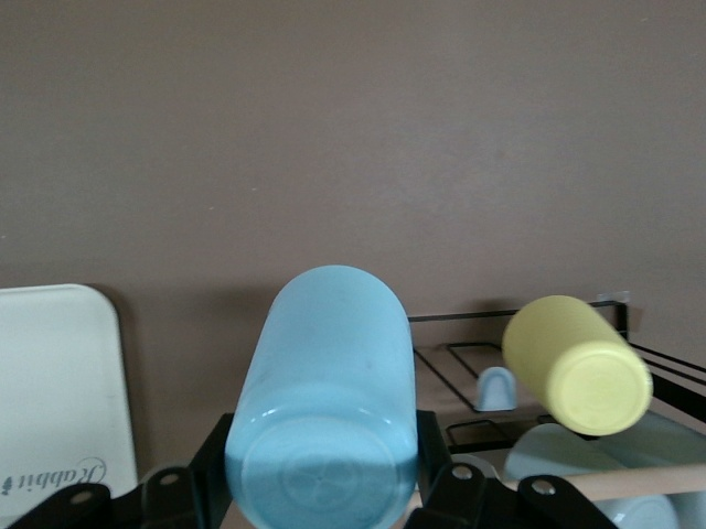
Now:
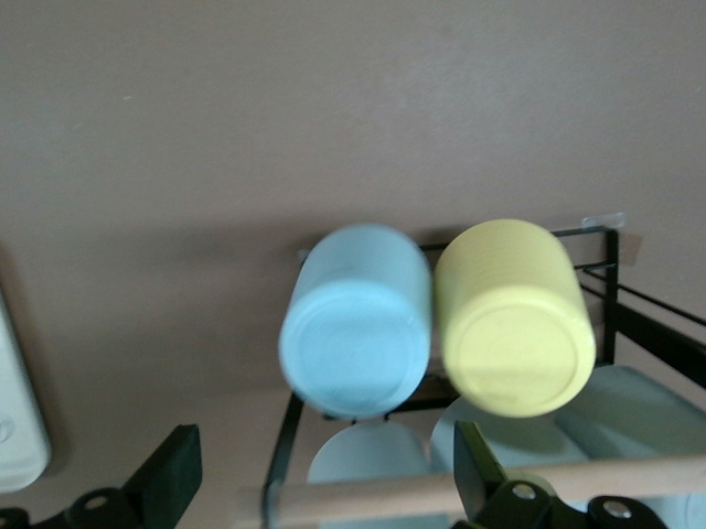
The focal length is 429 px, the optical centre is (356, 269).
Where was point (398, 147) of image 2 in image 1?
[463, 236]
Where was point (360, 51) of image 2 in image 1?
[437, 165]
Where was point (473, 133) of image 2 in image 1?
[519, 228]
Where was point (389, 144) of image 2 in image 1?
[456, 234]
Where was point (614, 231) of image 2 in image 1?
[624, 305]
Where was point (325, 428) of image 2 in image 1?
hidden
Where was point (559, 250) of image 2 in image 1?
[602, 317]
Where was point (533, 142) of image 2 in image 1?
[562, 236]
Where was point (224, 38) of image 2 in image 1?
[337, 150]
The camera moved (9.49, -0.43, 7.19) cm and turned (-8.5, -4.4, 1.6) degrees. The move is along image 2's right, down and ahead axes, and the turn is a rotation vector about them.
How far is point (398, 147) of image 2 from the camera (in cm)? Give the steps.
Match in image 1: (463, 236)
Lens distortion: small
Without the rotation = (463, 236) rotated by (8.5, 4.4, -1.6) degrees = (500, 166)
Disparity in x = 500 - 398 = 102 px
Pixels from centre = 500 - 356 = 144 px
Depth = (focal length · move right - pixels from centre · move ahead) / disparity = (429 · 9.49 - 144 · 7.19) / 102 = (4071.21 - 1035.36) / 102 = 3035.85 / 102 = 29.8 cm
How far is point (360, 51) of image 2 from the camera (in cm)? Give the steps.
Match in image 1: (437, 165)
Lens distortion: small
Without the rotation = (437, 165) rotated by (8.5, 4.4, -1.6) degrees = (473, 89)
Disparity in x = 473 - 360 = 113 px
Pixels from centre = 473 - 356 = 117 px
Depth = (focal length · move right - pixels from centre · move ahead) / disparity = (429 · 9.49 - 117 · 7.19) / 113 = (4071.21 - 841.23) / 113 = 3229.98 / 113 = 28.6 cm
